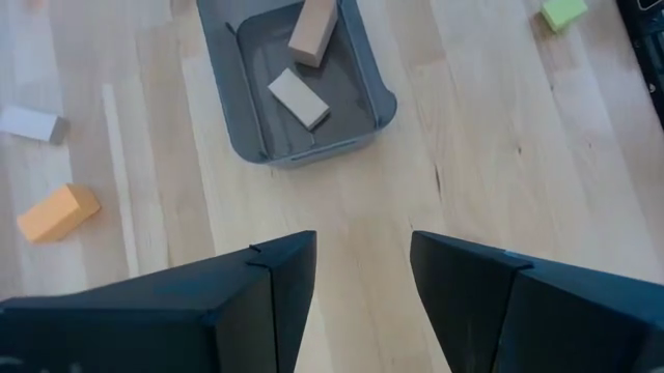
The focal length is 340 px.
Do you know how wide the orange block at pixel <52, 219> is?
A. 3.8 centimetres
B. 2.1 centimetres
A.

camera to the orange block at pixel <52, 219> distance pls
A. 72.6 centimetres
B. 33.4 centimetres
B.

